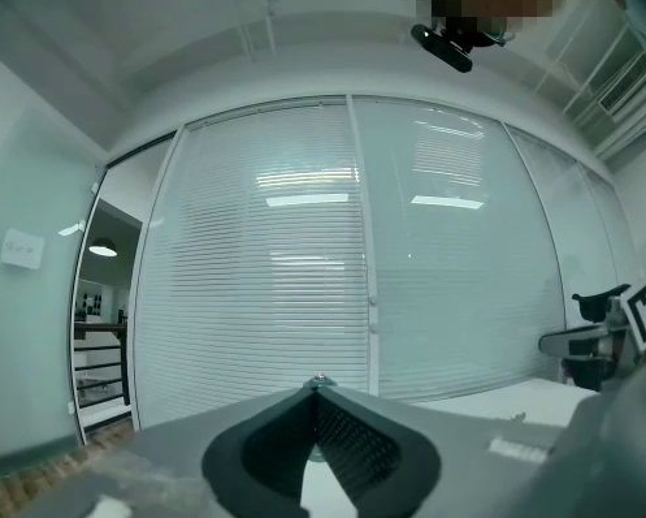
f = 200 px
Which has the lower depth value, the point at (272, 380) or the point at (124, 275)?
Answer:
point at (272, 380)
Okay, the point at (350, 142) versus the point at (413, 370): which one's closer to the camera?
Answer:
point at (413, 370)
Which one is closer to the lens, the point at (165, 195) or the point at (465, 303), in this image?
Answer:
point at (465, 303)
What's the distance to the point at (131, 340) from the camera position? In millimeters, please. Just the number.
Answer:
623
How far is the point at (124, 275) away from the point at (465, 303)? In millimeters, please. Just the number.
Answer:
2600
